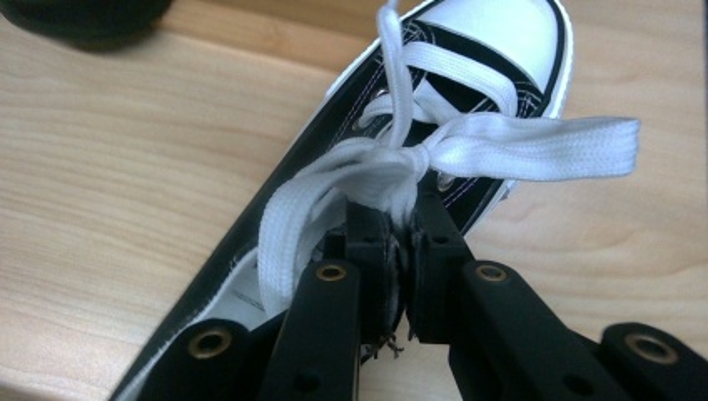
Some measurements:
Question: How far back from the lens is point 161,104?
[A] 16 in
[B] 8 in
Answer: B

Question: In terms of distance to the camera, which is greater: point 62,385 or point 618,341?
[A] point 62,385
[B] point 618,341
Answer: A

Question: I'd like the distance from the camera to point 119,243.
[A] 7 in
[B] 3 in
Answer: A

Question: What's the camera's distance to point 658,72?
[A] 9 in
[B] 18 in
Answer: A

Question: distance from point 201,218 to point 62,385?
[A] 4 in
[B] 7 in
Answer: A

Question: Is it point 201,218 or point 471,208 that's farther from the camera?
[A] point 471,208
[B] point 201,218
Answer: B

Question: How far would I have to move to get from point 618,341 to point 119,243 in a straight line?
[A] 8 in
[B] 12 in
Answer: A

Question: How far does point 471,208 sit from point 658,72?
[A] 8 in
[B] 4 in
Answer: A

